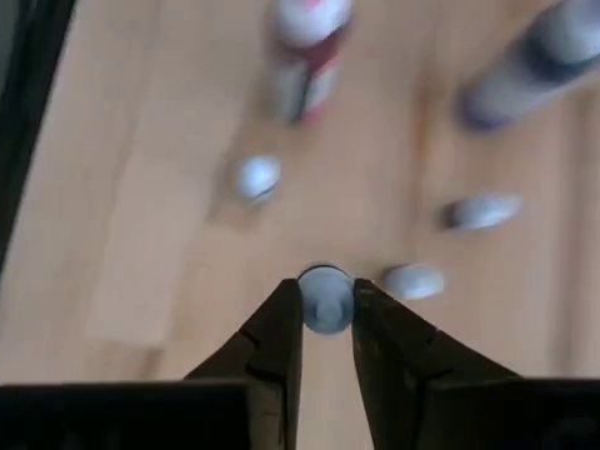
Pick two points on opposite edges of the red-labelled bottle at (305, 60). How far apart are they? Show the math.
Actual span ~ 2.9 cm
Endpoints: (271, 59), (336, 62)
Span in the image = sqrt((336 - 271)**2 + (62 - 59)**2) = 65 px
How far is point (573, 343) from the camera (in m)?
0.237
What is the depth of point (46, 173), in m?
0.227
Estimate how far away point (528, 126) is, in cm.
25.4
